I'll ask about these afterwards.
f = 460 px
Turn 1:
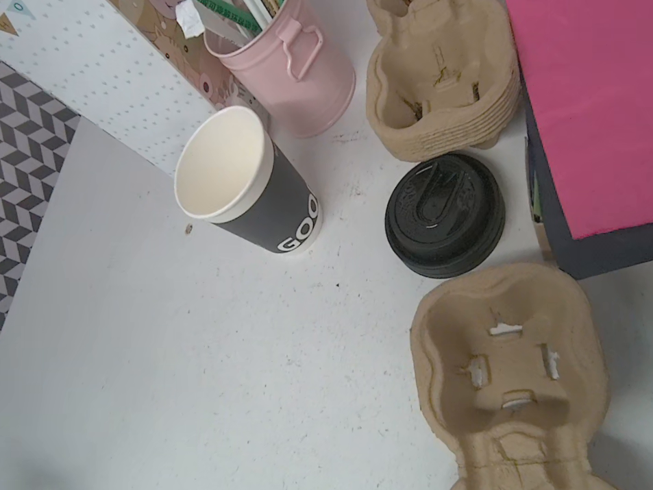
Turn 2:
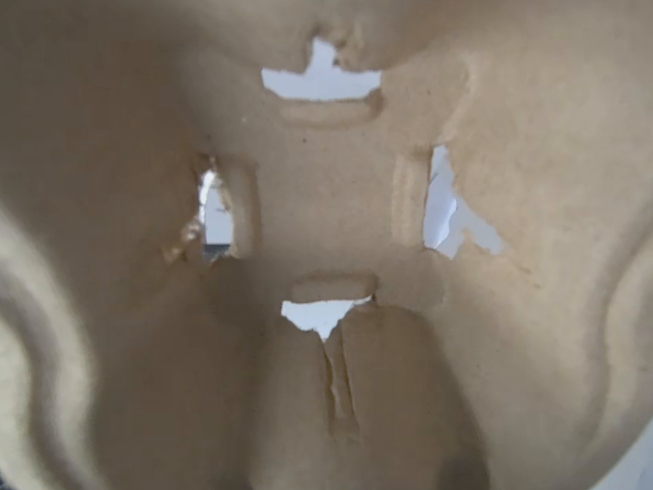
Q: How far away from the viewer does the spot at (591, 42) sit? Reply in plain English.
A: 2.1 inches.
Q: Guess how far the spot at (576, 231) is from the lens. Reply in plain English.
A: Around 2.4 inches.
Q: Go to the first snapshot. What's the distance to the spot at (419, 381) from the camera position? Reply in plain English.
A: 11.2 inches from the camera.
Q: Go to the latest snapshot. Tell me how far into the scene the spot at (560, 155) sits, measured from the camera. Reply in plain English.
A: I'd say 2.4 inches.
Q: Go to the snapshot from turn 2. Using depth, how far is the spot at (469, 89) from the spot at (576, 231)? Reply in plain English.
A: 0.9 inches
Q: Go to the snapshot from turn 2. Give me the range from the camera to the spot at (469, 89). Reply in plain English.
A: That's 2.7 inches.
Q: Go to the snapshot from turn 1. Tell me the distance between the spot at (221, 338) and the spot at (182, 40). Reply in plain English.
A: It comes to 9.7 inches.
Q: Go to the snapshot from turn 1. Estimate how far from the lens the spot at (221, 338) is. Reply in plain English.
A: The depth is 16.9 inches.
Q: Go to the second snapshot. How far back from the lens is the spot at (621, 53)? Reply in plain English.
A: Depth: 2.1 inches.
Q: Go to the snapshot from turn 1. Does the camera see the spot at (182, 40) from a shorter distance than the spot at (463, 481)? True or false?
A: False.
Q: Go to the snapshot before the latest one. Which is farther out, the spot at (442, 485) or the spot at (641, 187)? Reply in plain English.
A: I think the spot at (442, 485).
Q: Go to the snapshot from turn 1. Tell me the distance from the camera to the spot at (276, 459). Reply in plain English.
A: I'd estimate 14.0 inches.
